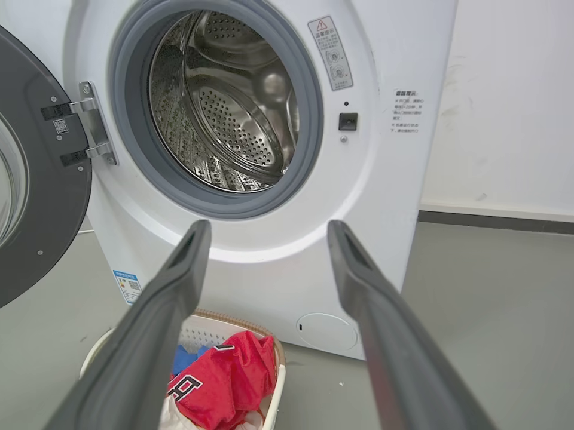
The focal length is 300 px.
> Tell me the distance from the camera to the point at <444, 167>.
[A] 0.969 m [B] 0.484 m [C] 0.685 m [D] 0.342 m
A
> Let me know the depth of the point at <469, 205>.
[A] 1.587 m [B] 1.012 m
B
> Camera distance of the point at <75, 263>?
[A] 0.105 m [B] 0.219 m [C] 0.457 m [D] 0.956 m
D
> From the viewpoint of this shot, is the point at <454, 243> under 0.4 m away?
[A] Yes [B] No
B
> In the actual world, the point at <469, 205> is how far from the point at <444, 167>?
[A] 0.600 m [B] 0.161 m [C] 0.311 m [D] 0.083 m
B
> Could you figure out which of the point at <495, 304> and the point at <51, 197> is farther away?
[A] the point at <51, 197> [B] the point at <495, 304>
B
